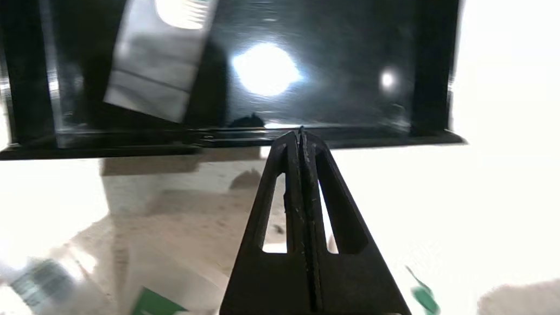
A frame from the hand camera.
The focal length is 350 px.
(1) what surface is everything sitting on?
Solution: A glossy white surface.
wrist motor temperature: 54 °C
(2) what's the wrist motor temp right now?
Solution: The wrist motor is at 54 °C.
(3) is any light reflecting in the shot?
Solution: Yes, bright glare spots.
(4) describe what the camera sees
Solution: A black gripper points toward a shiny black tray holding a pale flat packet, with a blurry pale surface and some green items nearer the camera.
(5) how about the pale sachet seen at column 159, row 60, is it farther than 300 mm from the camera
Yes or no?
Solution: No
